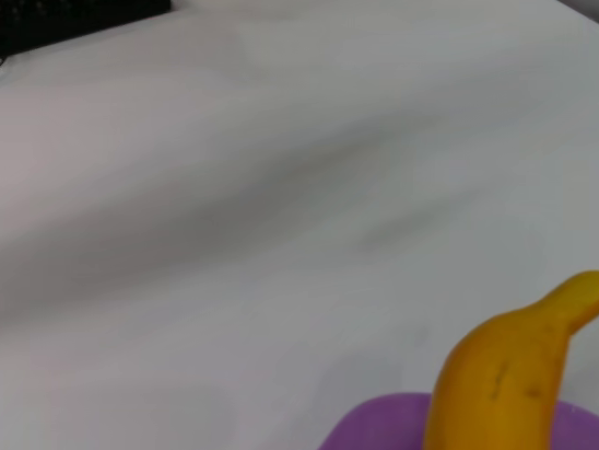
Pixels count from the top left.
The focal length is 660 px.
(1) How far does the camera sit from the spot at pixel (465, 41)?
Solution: Roughly 53.9 cm from the viewpoint.
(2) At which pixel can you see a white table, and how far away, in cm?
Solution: (232, 168), 42.2 cm
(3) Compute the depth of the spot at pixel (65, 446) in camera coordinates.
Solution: Depth: 29.4 cm.
